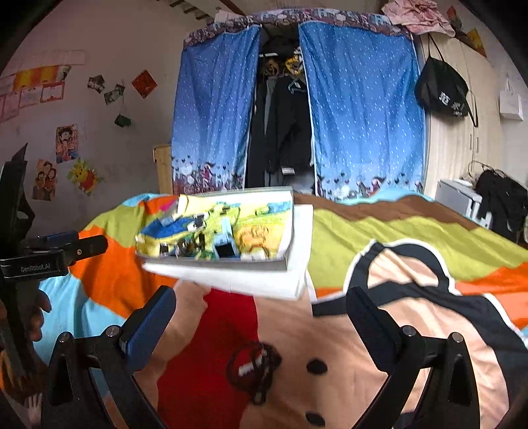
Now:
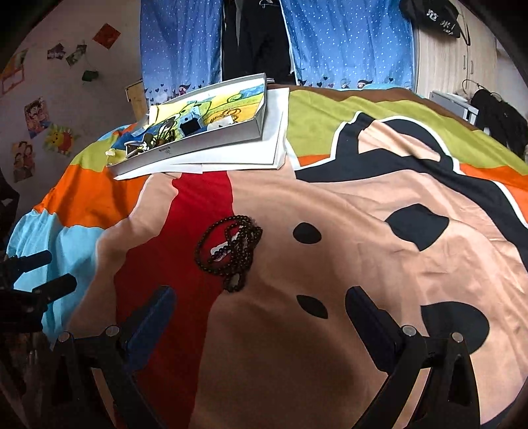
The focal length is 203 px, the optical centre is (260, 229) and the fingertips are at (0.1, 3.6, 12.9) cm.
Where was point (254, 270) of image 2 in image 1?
[273, 390]
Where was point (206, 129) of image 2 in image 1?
[240, 258]
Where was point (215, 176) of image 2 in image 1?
[242, 298]
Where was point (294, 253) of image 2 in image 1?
[306, 380]
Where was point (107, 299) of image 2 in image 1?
[150, 395]
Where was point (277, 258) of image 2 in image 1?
[292, 382]
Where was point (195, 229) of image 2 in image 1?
[224, 344]
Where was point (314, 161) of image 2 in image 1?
[329, 294]
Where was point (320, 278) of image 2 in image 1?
[324, 402]
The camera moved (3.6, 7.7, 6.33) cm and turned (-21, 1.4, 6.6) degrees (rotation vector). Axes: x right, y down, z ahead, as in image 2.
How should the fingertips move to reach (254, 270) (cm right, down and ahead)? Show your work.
Same point in image 1: (273, 390)
Lens distortion: too large to triangulate
Estimated depth ≈ 19.1 cm
Right of the camera = (x - centre x) × depth / focal length = (254 - 260) × 19.1 / 203 = -0.6 cm
Down from the camera = (y - centre y) × depth / focal length = (270 - 229) × 19.1 / 203 = 3.9 cm
Offset = (right, down, depth) - fingertips = (-0.6, 3.9, 19.1) - (0.1, 3.6, 12.9) = (-0.7, 0.3, 6.2) cm
Is that point where the fingertips would close? no
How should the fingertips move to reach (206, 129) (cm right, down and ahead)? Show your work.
Same point in image 1: (240, 258)
Lens distortion: too large to triangulate
Estimated depth ≈ 27.0 cm
Right of the camera ≈ -8.1 cm
Down from the camera ≈ -15.0 cm
Offset = (right, down, depth) - fingertips = (-8.1, -15.0, 27.0) - (0.1, 3.6, 12.9) = (-8.2, -18.6, 14.1) cm
Is that point where the fingertips would close? no
